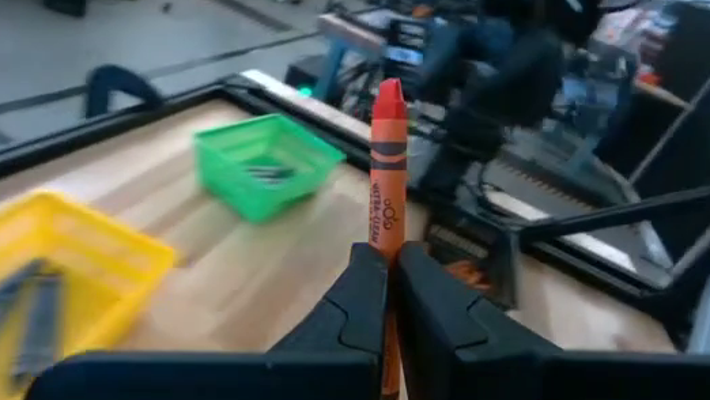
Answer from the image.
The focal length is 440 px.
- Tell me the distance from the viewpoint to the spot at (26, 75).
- 2.12 meters
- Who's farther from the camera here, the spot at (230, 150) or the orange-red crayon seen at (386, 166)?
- the spot at (230, 150)
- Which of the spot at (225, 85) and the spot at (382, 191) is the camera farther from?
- the spot at (225, 85)
